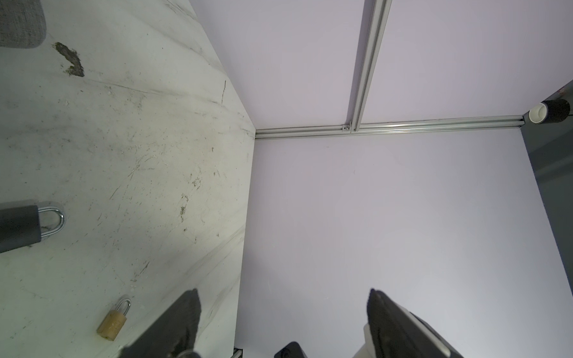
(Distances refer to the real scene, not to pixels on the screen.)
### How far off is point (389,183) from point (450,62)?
37.0 cm

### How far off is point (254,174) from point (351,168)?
37.9 cm

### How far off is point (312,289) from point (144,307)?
52.4 cm

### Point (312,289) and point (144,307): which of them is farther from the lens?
point (312,289)

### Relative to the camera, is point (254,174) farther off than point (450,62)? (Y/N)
Y

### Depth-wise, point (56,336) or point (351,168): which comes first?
point (56,336)

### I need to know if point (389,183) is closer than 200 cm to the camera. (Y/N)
Y

